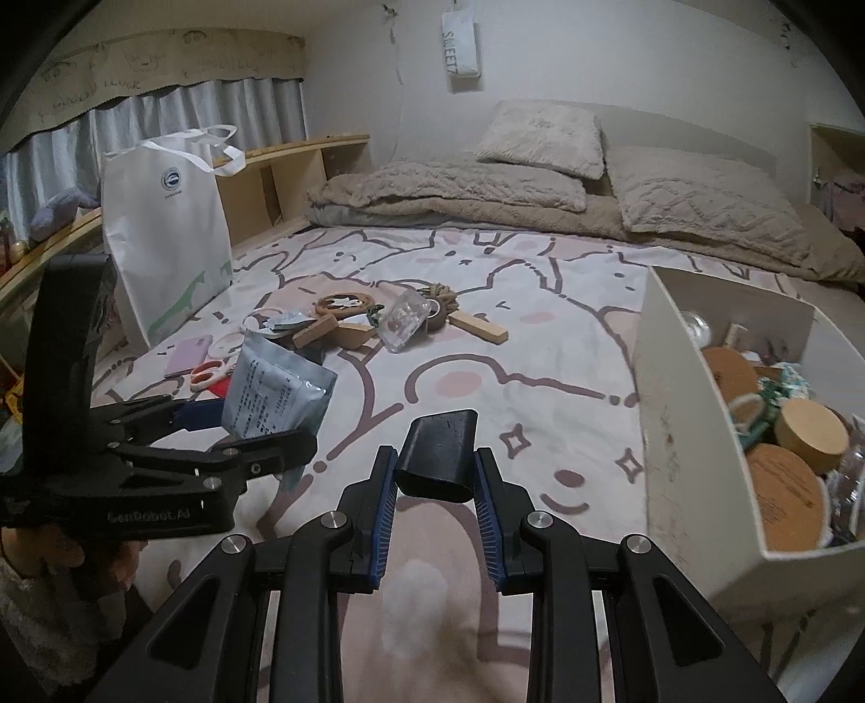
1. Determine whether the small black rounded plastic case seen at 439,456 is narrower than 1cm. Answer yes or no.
no
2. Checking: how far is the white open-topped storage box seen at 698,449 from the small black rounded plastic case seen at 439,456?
Somewhere around 14.0cm.
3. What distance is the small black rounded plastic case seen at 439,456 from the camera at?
10.9cm from the camera.
